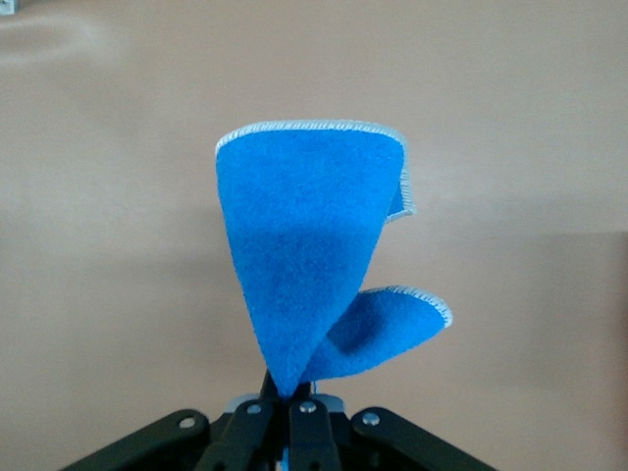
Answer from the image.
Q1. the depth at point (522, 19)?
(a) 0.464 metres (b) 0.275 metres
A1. (a)

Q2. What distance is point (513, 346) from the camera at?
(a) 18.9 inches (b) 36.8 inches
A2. (a)

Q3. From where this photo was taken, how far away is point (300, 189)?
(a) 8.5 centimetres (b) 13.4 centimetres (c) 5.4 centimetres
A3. (b)

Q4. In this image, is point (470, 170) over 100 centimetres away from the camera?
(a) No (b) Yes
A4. (a)

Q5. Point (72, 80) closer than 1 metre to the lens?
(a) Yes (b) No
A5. (a)

